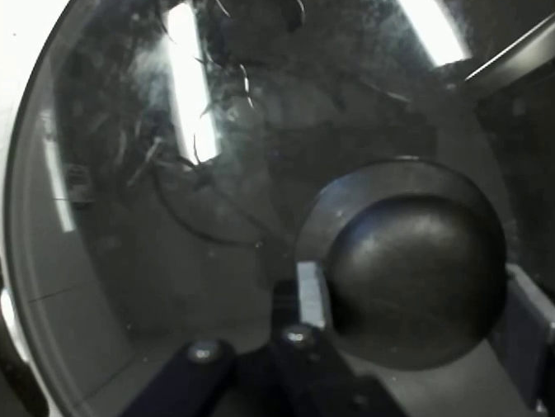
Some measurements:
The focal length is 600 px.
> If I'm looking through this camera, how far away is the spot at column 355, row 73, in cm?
About 20.7 cm.
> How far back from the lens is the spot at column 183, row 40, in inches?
About 8.0 in.
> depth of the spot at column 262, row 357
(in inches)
About 5.0 in.
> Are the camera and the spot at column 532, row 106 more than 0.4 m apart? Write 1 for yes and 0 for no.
0
